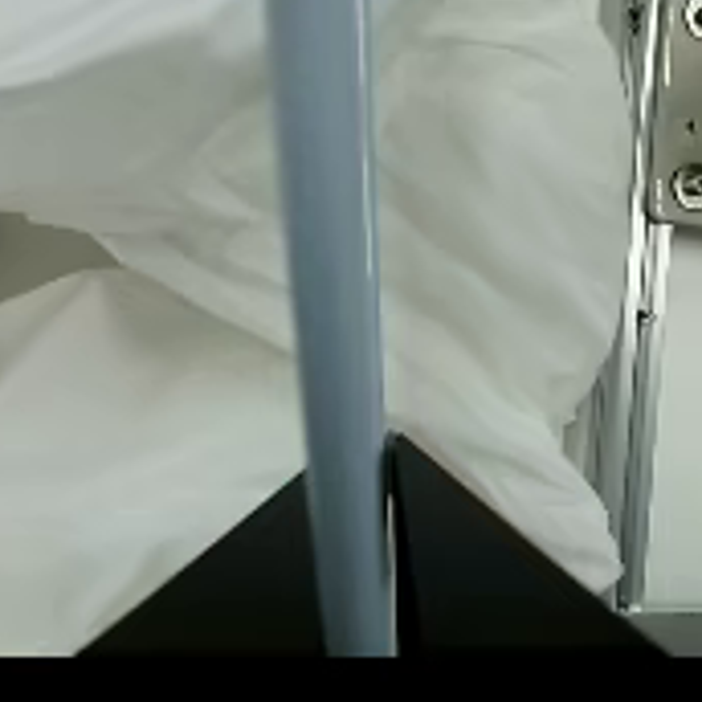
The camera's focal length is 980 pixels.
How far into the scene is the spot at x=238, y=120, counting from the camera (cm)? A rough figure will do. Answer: 26 centimetres
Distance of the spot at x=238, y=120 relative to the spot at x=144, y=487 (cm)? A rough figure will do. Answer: 10 centimetres
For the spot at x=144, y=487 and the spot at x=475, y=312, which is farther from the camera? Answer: The spot at x=475, y=312
